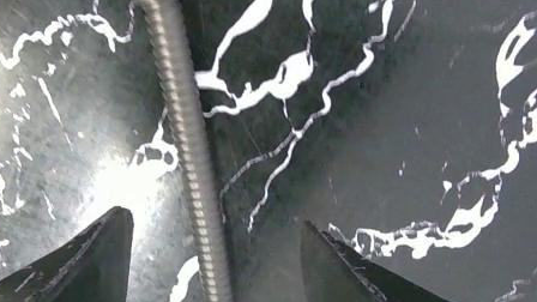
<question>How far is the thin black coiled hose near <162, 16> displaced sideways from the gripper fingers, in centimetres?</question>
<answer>left 1.7 centimetres</answer>
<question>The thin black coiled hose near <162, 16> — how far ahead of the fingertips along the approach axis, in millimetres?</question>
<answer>~64 millimetres</answer>
